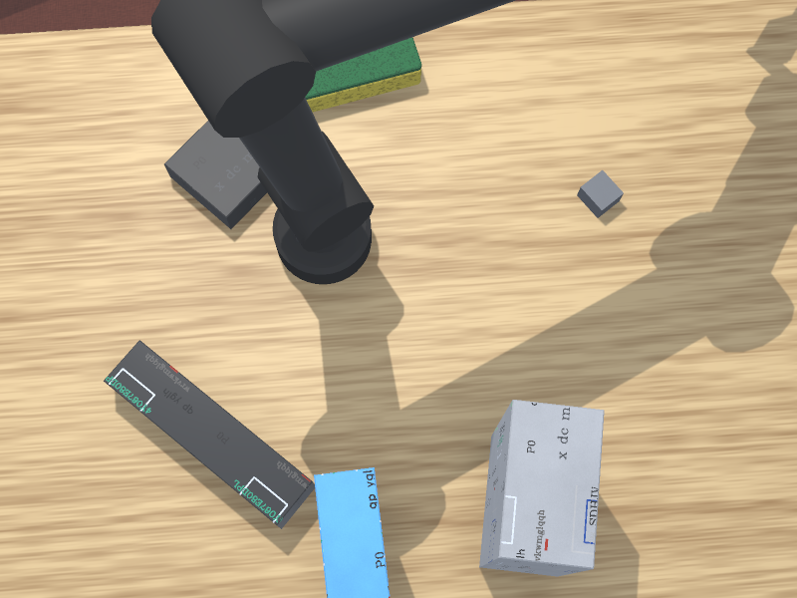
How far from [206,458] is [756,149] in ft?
1.682

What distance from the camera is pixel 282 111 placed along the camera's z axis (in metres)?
0.580

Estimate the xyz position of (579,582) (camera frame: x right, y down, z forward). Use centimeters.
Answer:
(13.5, 21.2, 83.4)

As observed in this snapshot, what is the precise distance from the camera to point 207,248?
0.902 meters

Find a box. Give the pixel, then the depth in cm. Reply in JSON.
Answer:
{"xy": [543, 489], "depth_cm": 69.8}

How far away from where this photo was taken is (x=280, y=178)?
0.699 metres

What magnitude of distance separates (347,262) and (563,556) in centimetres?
29.4

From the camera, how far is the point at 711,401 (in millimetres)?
872

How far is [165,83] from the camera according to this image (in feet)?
3.088

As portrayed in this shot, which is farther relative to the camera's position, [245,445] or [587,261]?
[587,261]

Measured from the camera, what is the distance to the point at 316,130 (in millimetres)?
676

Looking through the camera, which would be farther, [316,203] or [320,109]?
[320,109]

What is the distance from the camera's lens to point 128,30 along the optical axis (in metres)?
0.954

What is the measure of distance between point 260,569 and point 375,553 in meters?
0.203

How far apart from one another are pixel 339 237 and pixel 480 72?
22.8 cm

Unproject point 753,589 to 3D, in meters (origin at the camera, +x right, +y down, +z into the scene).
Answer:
(0.265, 0.217, 0.834)

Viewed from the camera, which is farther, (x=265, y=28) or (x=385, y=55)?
(x=385, y=55)

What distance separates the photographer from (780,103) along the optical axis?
94.1 centimetres
